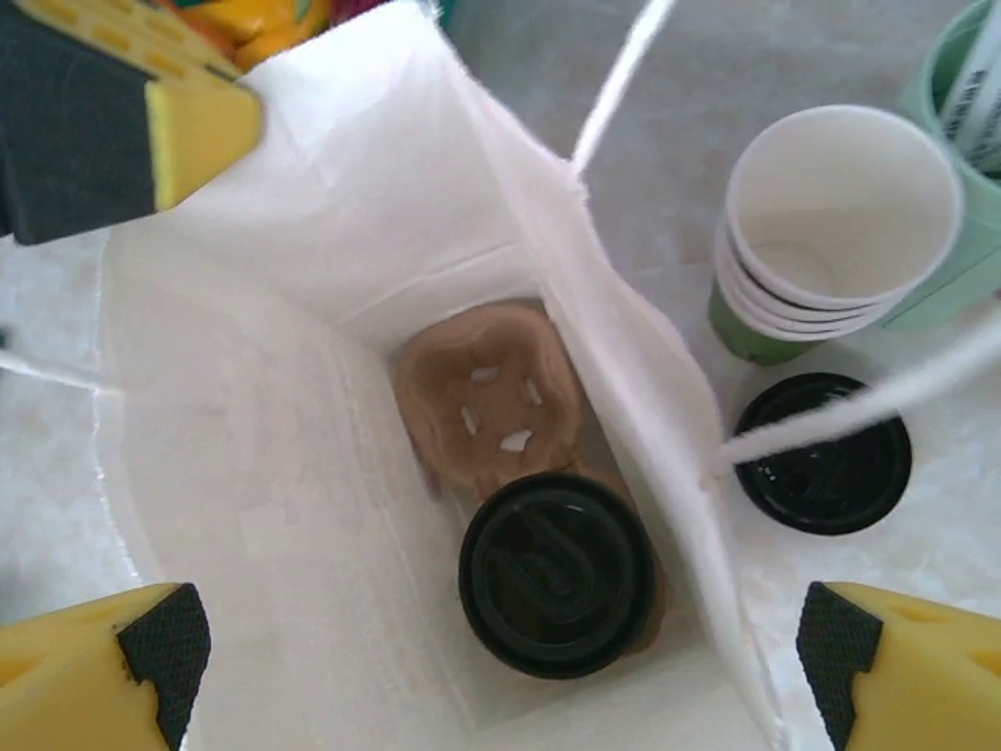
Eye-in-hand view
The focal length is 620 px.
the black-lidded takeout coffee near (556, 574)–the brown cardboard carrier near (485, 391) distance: 16.4cm
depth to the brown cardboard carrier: 40.7cm
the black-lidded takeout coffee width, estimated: 8.5cm
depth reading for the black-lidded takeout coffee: 26.6cm
